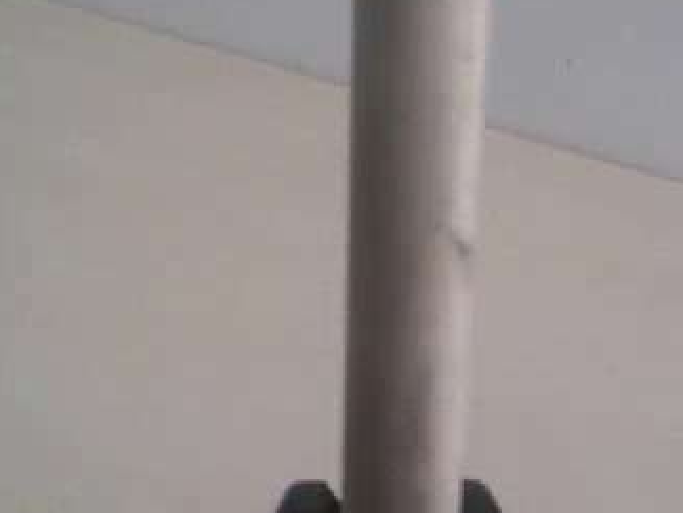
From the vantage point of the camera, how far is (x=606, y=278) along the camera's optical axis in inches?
16.30

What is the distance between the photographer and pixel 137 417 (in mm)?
302

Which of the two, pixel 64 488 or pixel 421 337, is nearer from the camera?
pixel 421 337

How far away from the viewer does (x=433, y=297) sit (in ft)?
0.27

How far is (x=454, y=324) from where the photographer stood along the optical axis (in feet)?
0.28

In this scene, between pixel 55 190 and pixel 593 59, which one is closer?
pixel 55 190

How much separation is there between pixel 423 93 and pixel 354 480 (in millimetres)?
33

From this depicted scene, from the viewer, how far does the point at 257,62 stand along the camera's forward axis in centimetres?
48.8

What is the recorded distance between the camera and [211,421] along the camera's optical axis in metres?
0.31

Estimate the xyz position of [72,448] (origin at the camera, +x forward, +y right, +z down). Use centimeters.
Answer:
(28.8, -7.4, 5.3)

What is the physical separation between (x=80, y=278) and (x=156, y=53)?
0.16 meters

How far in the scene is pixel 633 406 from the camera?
1.168 ft

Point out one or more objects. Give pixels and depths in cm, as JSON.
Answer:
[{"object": "paint brush", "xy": [417, 228], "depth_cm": 8.1}]

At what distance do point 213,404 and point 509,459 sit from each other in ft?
0.31

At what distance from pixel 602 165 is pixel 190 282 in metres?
0.23

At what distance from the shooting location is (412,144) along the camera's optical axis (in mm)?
80

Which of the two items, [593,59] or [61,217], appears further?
[593,59]

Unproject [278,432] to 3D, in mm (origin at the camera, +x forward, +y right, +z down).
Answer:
(309, -19, 52)
